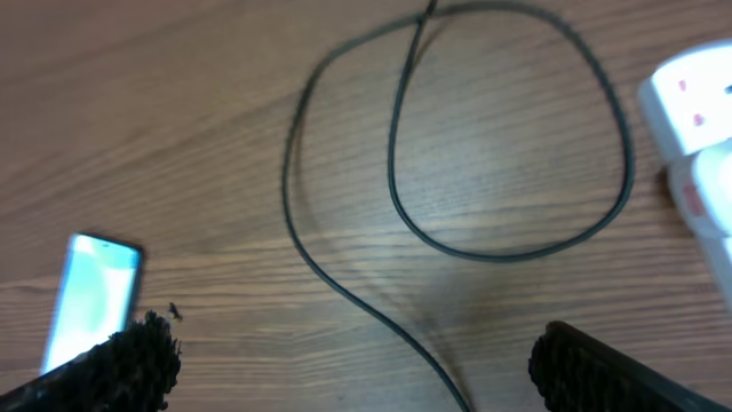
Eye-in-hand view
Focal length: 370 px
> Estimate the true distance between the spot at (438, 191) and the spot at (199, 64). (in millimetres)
240
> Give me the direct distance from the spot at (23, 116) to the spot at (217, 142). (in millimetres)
230
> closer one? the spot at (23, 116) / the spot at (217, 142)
spot at (217, 142)
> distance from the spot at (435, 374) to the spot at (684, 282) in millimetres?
171
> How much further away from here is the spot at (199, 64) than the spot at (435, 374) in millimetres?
69
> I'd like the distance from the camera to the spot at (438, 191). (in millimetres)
273
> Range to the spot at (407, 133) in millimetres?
282
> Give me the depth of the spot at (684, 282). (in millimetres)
232
